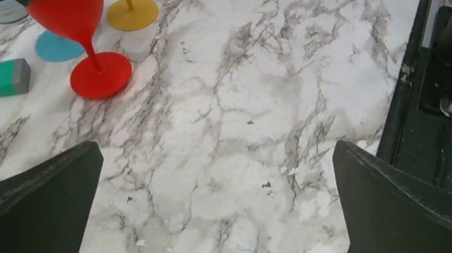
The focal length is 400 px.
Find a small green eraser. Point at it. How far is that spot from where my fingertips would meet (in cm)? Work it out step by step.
Where the fingertips would meet: pixel (216, 151), depth ≈ 14.9 cm
Small green eraser: pixel (6, 78), depth ≈ 46.6 cm
Forward = object depth - fingertip depth = 46.6 - 14.9 = 31.7 cm
Right of the fingertips ≈ -26.5 cm
Down from the fingertips ≈ -4.6 cm
Straight-line distance = √(forward² + right² + down²) = √(31.7² + (-26.5)² + (-4.6)²) = 41.6 cm
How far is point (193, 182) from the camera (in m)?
0.405
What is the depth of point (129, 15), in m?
0.564
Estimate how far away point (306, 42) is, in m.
0.531
